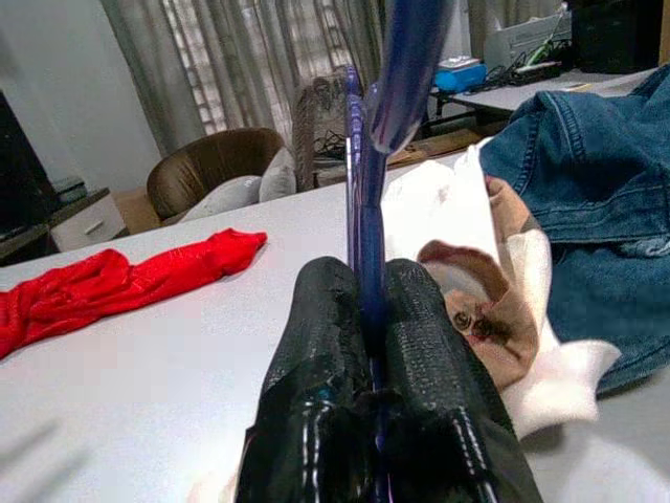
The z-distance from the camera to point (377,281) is 3.1 in.
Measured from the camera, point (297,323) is 2.7 in away.
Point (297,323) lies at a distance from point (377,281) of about 0.7 in.
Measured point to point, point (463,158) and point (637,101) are 7.9 in apart.
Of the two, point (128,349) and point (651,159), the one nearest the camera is point (651,159).
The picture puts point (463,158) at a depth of 13.8 in.
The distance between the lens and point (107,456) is 12.6 in.
